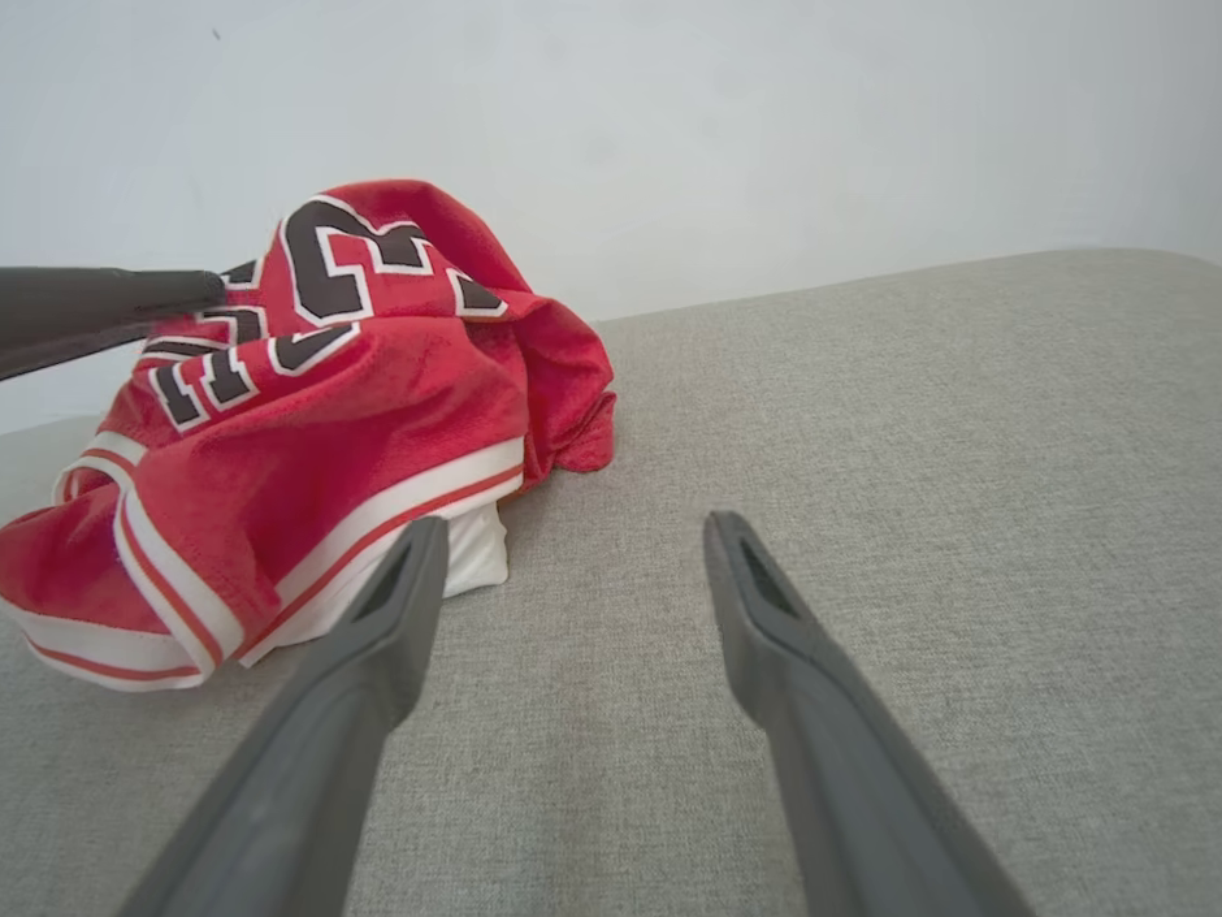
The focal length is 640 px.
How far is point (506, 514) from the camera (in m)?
0.27
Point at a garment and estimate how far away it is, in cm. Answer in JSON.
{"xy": [354, 405], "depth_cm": 18.6}
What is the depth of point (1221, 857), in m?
0.14
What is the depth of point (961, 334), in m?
0.33
